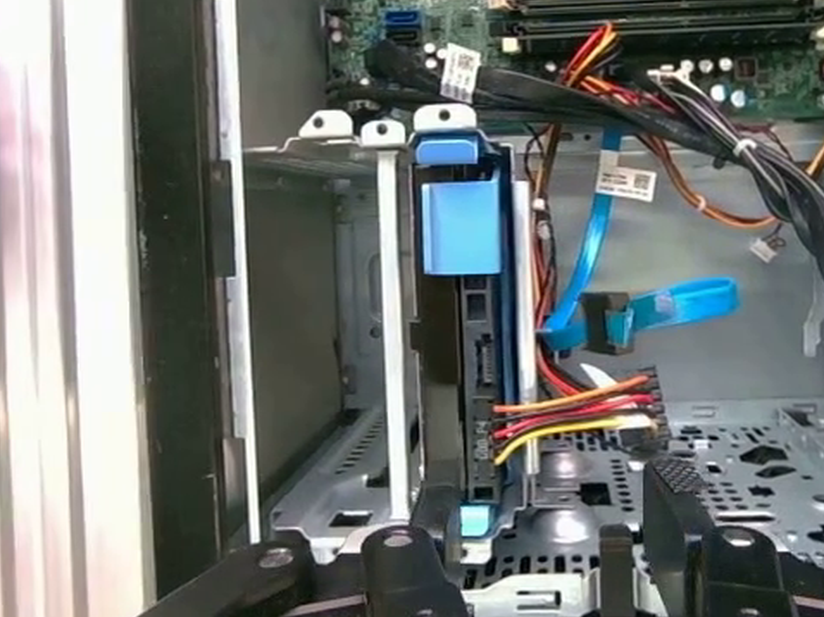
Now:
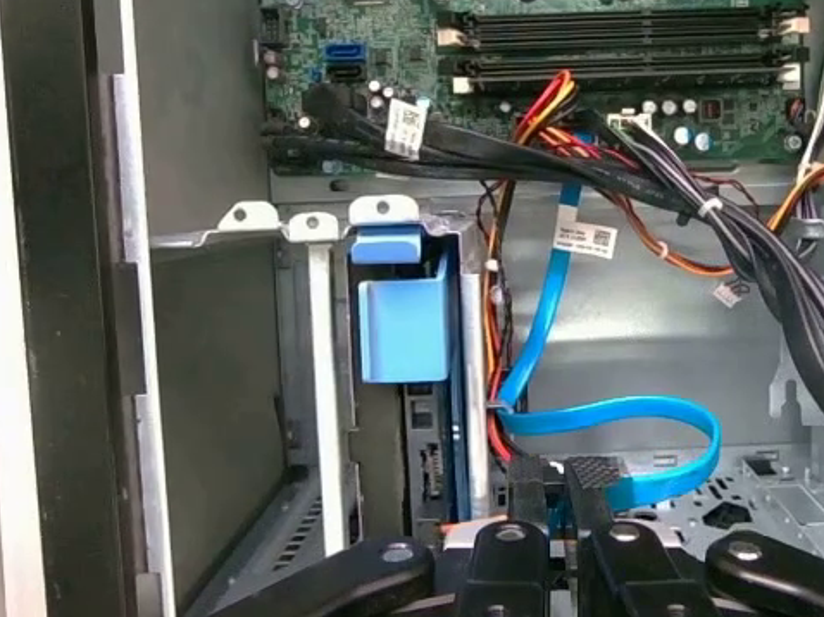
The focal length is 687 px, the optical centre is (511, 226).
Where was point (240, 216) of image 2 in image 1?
[318, 123]
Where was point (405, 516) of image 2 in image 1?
[460, 400]
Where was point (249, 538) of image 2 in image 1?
[311, 457]
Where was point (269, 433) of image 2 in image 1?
[330, 369]
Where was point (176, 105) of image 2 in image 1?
[257, 50]
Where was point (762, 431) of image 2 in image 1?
[799, 388]
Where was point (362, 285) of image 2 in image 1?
[425, 186]
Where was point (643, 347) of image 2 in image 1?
hidden
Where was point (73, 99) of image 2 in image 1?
[182, 14]
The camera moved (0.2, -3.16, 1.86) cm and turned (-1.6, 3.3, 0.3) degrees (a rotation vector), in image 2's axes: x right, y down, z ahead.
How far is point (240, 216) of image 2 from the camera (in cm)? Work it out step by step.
Same point in image 1: (318, 123)
Lens distortion: small
Without the rotation = (318, 123) rotated by (1.6, -3.3, -0.3) degrees = (273, 102)
Disparity in y = 102 - 216 = -114 px
Pixels from centre = 102 - 226 = -124 px
Depth = (focal length · move down - pixels from centre · move ahead) / disparity = (687 · (-3.16) - (-124) · 1.86) / (-114) = (-2170.92 - (-230.64)) / (-114) = -1940.28 / (-114) = 17.0 cm
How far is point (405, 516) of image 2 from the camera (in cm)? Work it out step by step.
Same point in image 1: (460, 400)
Lens distortion: small
Without the rotation = (460, 400) rotated by (1.6, -3.3, -0.3) degrees = (421, 381)
Disparity in y = 381 - 516 = -135 px
Pixels from centre = 381 - 226 = 155 px
Depth = (focal length · move down - pixels from centre · move ahead) / disparity = (687 · (-3.16) - 155 · 1.86) / (-135) = (-2170.92 - 288.3) / (-135) = -2459.22 / (-135) = 18.2 cm
